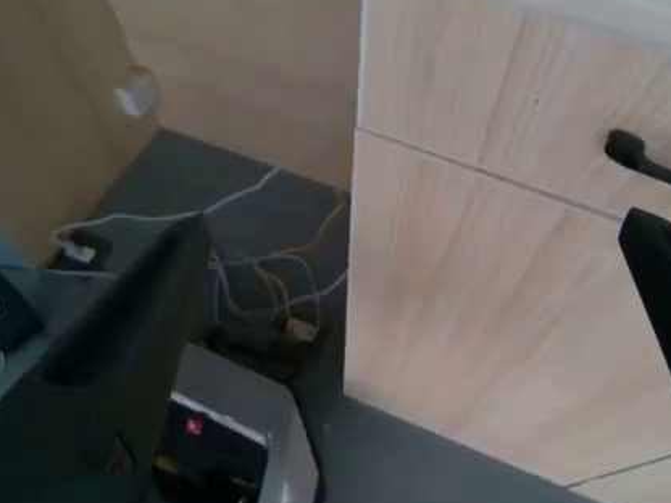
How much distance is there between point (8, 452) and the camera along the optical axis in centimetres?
6.9

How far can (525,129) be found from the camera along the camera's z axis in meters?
0.336

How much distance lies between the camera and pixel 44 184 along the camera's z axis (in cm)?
116.8

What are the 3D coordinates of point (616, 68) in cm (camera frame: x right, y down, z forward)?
(15.1, -9.8, 27.0)

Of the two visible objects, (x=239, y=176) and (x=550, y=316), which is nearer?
(x=550, y=316)

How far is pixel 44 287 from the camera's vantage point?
1228mm

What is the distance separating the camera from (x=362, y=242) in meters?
0.543

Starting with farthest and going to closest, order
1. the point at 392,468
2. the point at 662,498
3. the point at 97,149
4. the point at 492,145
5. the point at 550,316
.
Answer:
the point at 97,149, the point at 392,468, the point at 662,498, the point at 550,316, the point at 492,145

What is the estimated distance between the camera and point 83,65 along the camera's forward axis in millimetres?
1125

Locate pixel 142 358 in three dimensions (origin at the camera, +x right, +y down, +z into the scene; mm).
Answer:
(-31, 17, 89)

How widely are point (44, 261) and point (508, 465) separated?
1.094m

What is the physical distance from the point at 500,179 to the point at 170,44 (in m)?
0.936

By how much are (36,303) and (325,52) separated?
83.2cm

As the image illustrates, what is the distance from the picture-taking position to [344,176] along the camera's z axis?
1.240m

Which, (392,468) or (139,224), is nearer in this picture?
(392,468)

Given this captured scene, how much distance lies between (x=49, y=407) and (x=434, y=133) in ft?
1.105

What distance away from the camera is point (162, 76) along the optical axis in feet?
3.997

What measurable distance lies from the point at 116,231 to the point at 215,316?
0.322 metres

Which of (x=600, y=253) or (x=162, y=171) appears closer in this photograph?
(x=600, y=253)

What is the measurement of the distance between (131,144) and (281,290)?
0.530m

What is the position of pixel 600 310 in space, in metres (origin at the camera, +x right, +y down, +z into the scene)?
(0.250, 0.055, 0.478)

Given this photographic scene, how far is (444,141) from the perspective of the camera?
378 mm

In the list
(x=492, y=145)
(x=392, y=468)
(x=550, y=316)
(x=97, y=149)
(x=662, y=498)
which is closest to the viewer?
(x=492, y=145)
